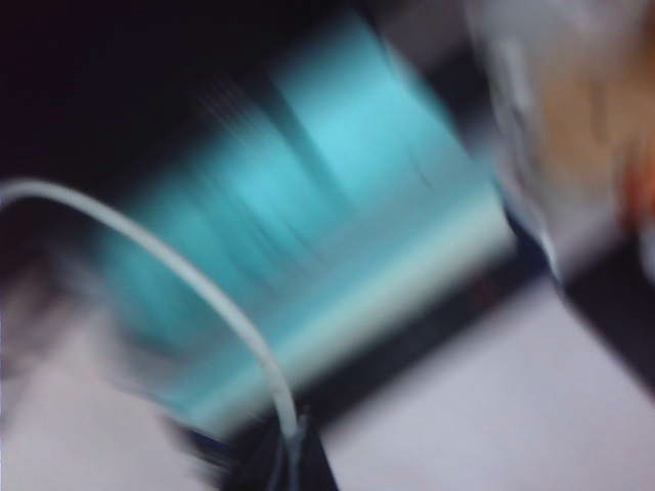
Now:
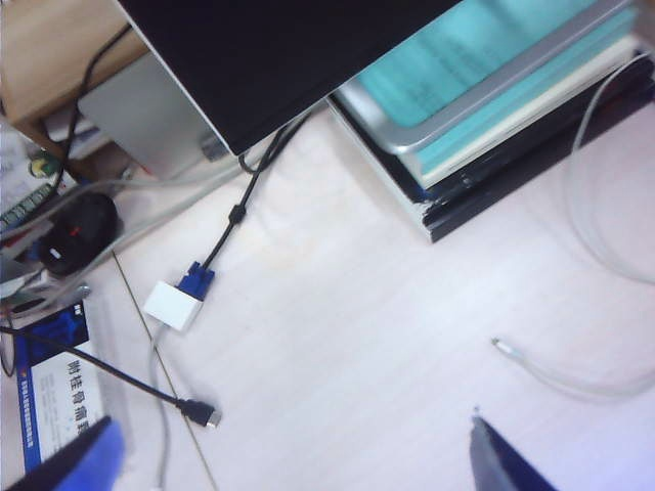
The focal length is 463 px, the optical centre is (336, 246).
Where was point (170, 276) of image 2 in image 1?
out of view
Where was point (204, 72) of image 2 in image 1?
out of view
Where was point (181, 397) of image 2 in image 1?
out of view
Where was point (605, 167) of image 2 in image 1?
[491, 385]
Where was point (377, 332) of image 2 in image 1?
out of view
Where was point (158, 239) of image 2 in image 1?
out of view
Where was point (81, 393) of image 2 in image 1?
out of view
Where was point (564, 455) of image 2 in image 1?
out of view
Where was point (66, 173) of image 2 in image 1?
out of view
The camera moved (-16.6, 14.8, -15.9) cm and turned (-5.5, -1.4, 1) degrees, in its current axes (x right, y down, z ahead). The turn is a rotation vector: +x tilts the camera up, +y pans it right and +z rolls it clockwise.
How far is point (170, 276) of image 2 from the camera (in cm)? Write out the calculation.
Same point in image 1: out of view, so can't triangulate
Estimated depth ≈ 56.6 cm
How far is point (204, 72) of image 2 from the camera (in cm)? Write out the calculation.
Same point in image 1: out of view, so can't triangulate
Estimated depth ≈ 30.6 cm
